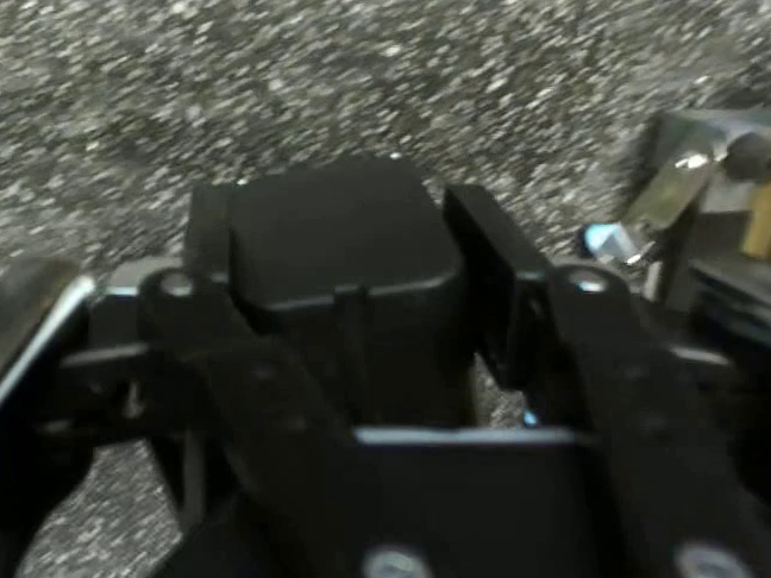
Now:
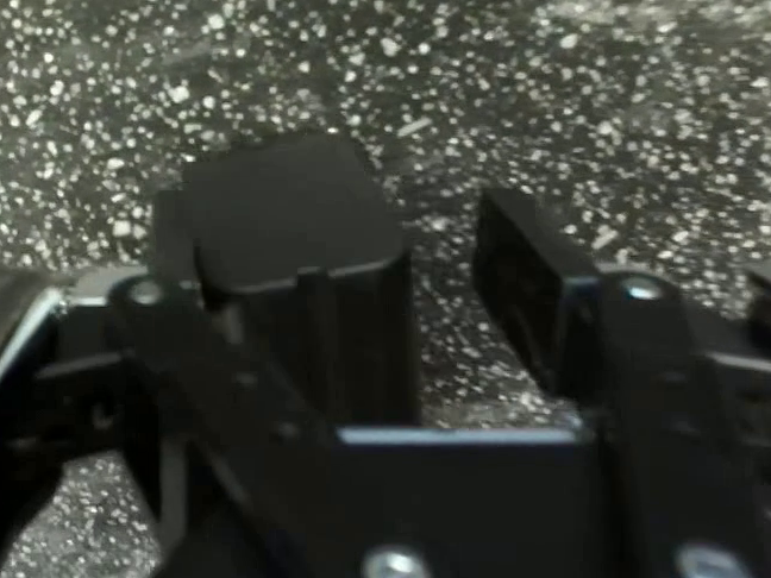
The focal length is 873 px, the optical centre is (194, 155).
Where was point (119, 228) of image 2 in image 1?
[176, 8]
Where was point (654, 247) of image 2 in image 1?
[526, 98]
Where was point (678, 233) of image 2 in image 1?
[543, 89]
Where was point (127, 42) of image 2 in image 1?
out of view
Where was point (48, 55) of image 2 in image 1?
out of view
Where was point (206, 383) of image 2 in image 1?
on the gripper
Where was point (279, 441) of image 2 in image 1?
on the gripper
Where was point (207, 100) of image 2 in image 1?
out of view
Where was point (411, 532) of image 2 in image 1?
on the gripper
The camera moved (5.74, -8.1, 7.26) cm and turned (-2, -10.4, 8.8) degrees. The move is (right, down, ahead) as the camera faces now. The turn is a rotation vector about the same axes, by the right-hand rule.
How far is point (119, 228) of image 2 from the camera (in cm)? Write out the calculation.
In image 1: (176, 8)
Lens distortion: small
Without the rotation = (176, 8) rotated by (2, 10.4, -8.8) degrees = (310, -33)
Parallax in y = -33 - 228 = -261 px
Pixels from centre = -33 - 155 = -188 px
Depth = (focal length * move down - pixels from centre * move ahead) / parallax = (873 * (-8.1) - (-188) * 7.26) / (-261) = (-7071.3 - (-1364.88)) / (-261) = -5706.42 / (-261) = 21.9 cm
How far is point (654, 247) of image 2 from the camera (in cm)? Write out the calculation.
In image 1: (526, 98)
Lens distortion: small
Without the rotation = (526, 98) rotated by (2, 10.4, -8.8) degrees = (707, -7)
Parallax in y = -7 - 247 = -254 px
Pixels from centre = -7 - 155 = -162 px
Depth = (focal length * move down - pixels from centre * move ahead) / parallax = (873 * (-8.1) - (-162) * 7.26) / (-254) = (-7071.3 - (-1176.12)) / (-254) = -5895.18 / (-254) = 23.2 cm
